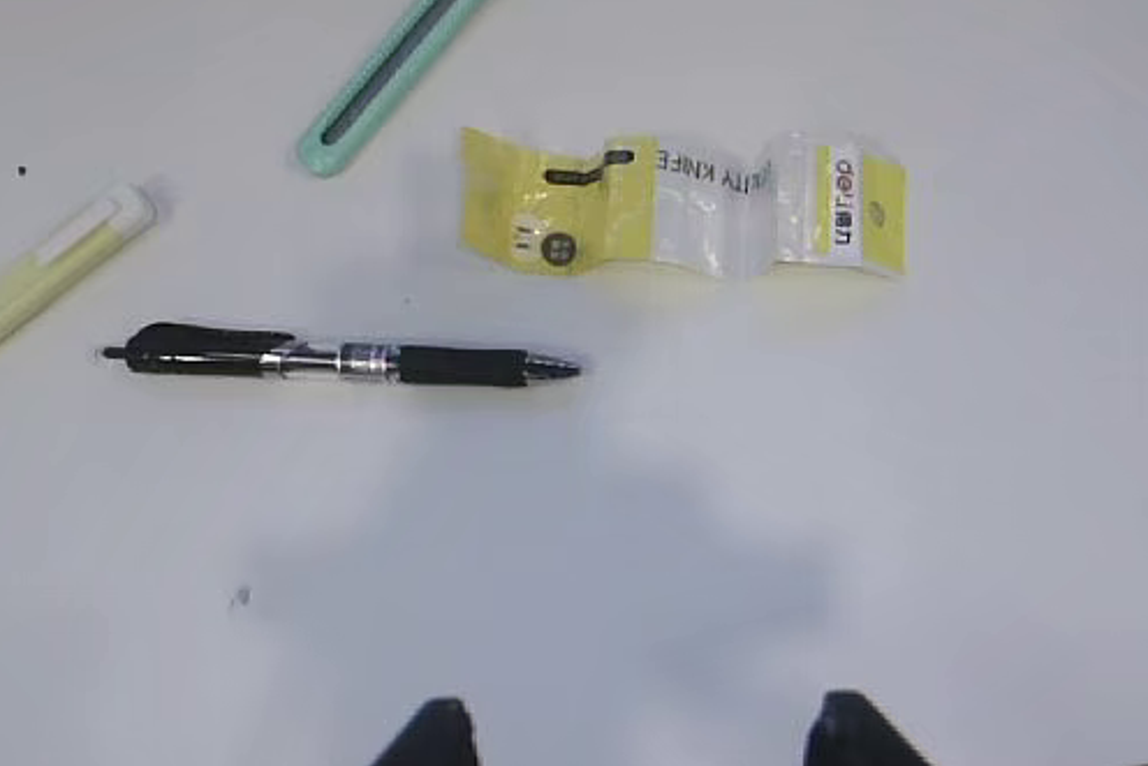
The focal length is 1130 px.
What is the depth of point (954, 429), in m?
0.334
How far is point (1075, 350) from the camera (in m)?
0.334
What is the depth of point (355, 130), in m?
0.354
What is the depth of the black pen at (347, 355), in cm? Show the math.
Actual span ≈ 14.1 cm
Edge pixels: (117, 347), (579, 365)
Span in the image = √((579 − 117)² + (365 − 347)²) = 462 px
Depth = focal length × actual span / span in the image = 1130 × 14.1 / 462 = 34.5 cm
